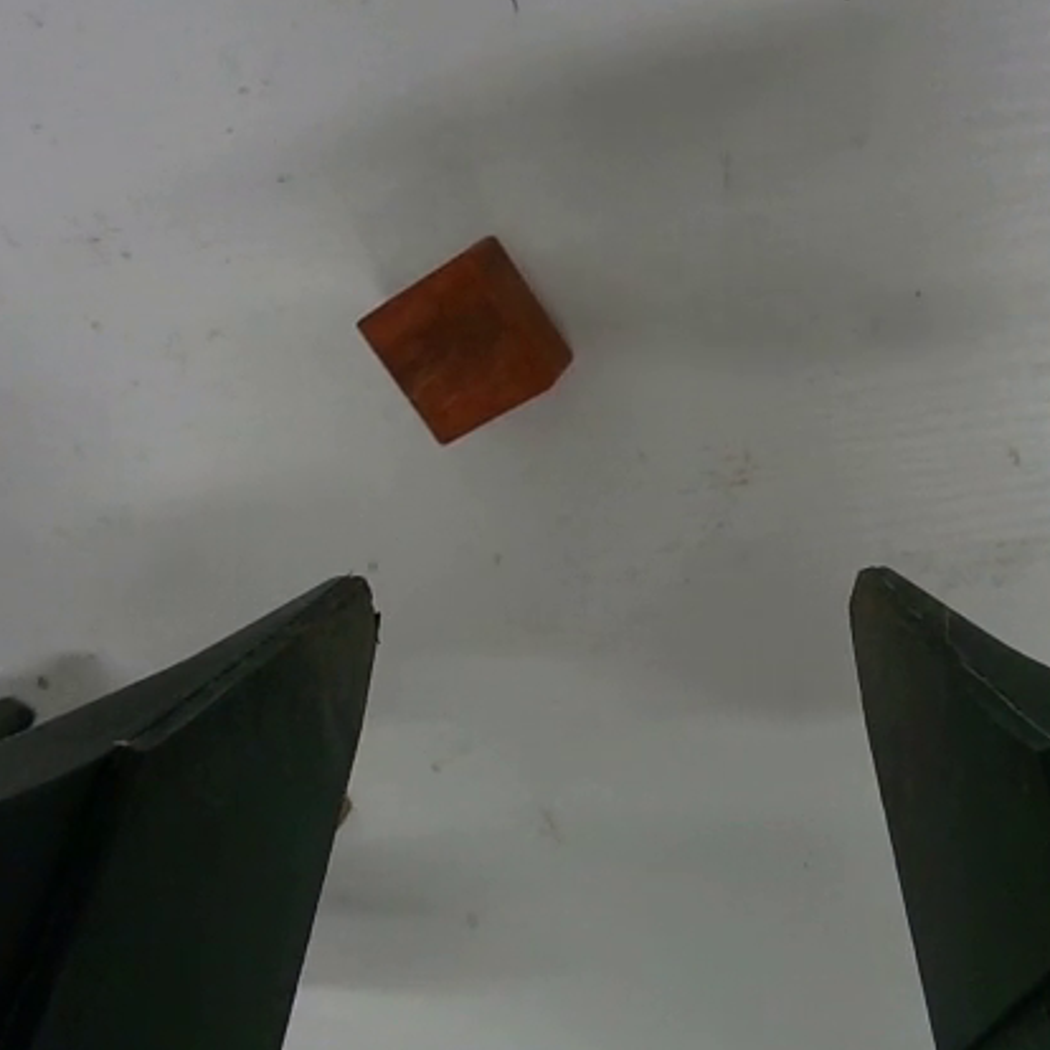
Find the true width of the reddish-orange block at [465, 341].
My estimate is 0.032 m.

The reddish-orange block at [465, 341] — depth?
Its depth is about 0.189 m.

